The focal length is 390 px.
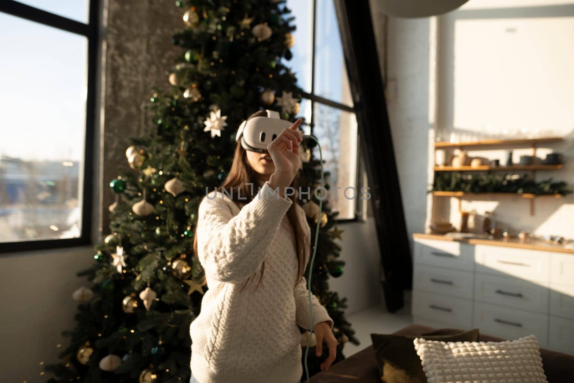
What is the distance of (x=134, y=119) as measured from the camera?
2.31 m

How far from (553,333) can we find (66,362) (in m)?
3.17

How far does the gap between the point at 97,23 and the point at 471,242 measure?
3163mm

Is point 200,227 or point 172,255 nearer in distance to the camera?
point 200,227

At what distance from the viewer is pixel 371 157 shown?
3814mm

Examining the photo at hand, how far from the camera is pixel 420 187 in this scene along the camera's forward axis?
4121 millimetres

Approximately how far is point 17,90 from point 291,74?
1.40 meters

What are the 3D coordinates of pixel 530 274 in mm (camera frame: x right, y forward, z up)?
(1867, 3006, -632)

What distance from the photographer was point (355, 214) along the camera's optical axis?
13.7ft

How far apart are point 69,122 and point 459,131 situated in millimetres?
3483

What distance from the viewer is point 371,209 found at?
13.9 ft

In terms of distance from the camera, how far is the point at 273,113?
3.35 feet

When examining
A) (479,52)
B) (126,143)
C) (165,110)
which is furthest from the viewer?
(479,52)

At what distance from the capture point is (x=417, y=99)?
4160mm

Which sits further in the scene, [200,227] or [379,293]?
[379,293]

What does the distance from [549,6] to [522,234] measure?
2.05 meters

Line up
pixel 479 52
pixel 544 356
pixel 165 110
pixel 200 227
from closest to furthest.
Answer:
1. pixel 200 227
2. pixel 544 356
3. pixel 165 110
4. pixel 479 52

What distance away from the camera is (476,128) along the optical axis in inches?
153

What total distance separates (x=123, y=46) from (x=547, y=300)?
11.0ft

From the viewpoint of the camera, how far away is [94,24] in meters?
2.24

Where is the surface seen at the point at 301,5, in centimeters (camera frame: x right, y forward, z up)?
(13, 353, 167)

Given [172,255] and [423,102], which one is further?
[423,102]

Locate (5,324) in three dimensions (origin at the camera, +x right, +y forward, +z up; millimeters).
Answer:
(-1345, 1878, -637)
